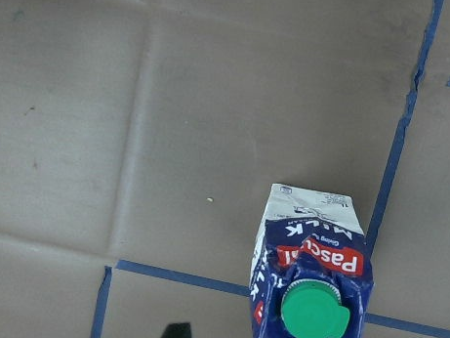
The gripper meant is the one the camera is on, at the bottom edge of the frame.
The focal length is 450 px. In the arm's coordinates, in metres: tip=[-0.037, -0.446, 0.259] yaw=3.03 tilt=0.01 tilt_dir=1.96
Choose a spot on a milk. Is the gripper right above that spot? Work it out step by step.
Milk: pixel (306, 315)
Going straight down, the gripper lands at: (314, 246)
Error right in the image ≈ -0.005 m
Error up in the image ≈ -0.028 m
Image right, in the arm's axes = (cos(yaw), sin(yaw)) = (cos(3.03), sin(3.03)) = (-0.994, 0.111)
Image up, in the arm's axes = (-sin(yaw), cos(yaw)) = (-0.111, -0.994)
Move = error right × image right + error up × image up = -0.005 × (-0.994, 0.111) + (-0.028) × (-0.111, -0.994) = (0.008, 0.027) m
New position = tip + move = (-0.037, -0.446) + (0.008, 0.027) = (-0.029, -0.419) m
Length of the move = √(0.008² + 0.027²) = 0.028 m
Lined up (within 0.02 m)? 0.028 ≥ 0.02, so no
